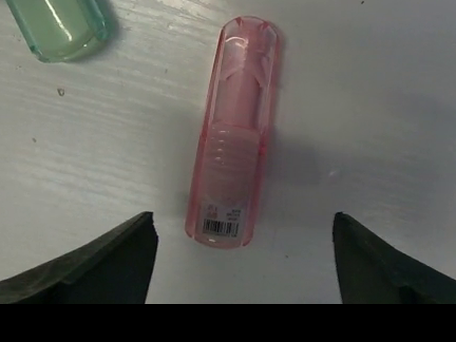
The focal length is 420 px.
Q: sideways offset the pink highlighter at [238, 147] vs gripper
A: 2 mm to the left
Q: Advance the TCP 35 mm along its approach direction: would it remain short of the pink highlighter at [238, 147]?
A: no
